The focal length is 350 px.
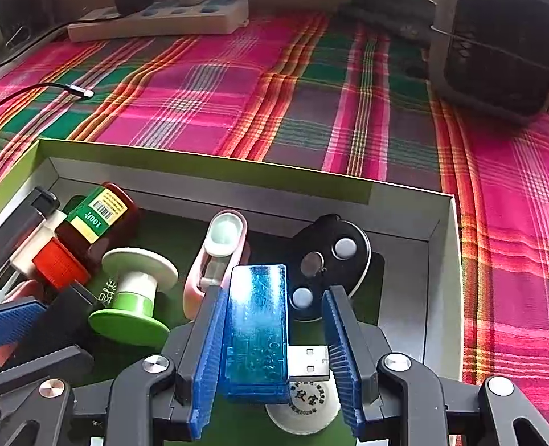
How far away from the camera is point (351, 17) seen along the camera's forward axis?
386mm

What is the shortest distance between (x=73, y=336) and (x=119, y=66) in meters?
0.298

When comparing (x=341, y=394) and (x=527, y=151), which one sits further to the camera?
(x=527, y=151)

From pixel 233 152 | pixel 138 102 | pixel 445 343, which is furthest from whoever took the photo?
pixel 138 102

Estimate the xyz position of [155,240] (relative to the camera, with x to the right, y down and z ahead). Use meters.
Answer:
(-0.062, 0.009, 0.175)

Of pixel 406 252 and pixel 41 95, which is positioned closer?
pixel 406 252

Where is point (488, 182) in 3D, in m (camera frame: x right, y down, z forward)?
(0.142, -0.026, 0.201)

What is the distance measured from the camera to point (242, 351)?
0.109 m

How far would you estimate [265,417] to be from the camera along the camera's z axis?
12.1 centimetres

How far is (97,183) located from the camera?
0.659 ft

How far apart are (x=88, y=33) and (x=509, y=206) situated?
0.515 meters

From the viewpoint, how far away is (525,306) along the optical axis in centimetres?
14.6

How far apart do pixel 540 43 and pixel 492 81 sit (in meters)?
0.056

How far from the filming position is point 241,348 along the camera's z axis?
0.110m

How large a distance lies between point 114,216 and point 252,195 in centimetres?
6.8

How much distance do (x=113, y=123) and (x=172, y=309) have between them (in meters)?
0.171

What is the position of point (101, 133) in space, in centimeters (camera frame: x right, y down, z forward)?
(-13.3, -6.8, 24.0)

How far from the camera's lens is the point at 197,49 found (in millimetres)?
331

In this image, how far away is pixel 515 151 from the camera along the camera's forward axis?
0.736ft

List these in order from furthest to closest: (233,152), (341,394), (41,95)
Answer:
1. (41,95)
2. (233,152)
3. (341,394)

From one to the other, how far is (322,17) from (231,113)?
24.7 centimetres

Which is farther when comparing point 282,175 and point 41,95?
point 41,95

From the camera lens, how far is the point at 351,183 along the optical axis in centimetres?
15.2
